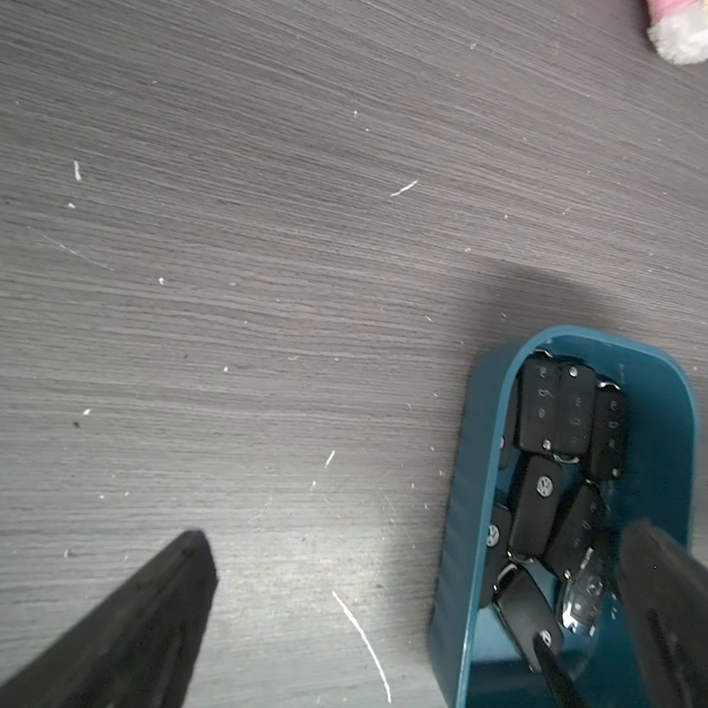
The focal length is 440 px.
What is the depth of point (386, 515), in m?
0.284
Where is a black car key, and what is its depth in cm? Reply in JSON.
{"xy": [525, 612], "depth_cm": 28.6}
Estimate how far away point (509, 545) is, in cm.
29.2
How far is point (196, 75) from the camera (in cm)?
25.9
